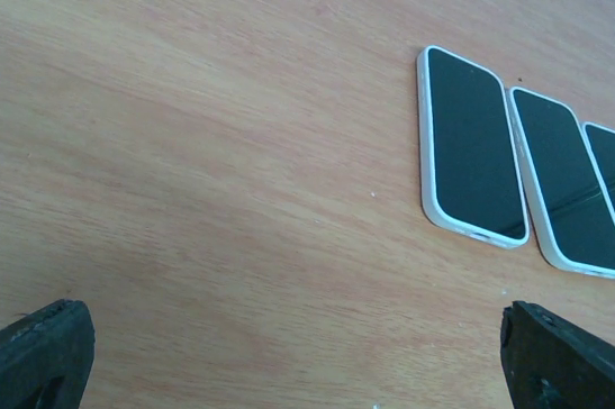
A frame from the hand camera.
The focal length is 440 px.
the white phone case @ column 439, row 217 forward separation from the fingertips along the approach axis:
14.9 cm
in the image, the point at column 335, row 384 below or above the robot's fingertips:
below
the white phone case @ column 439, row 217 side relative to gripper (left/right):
right
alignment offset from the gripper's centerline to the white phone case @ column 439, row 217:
8.1 cm right, then 6.4 cm down
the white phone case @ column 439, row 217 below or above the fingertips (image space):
above
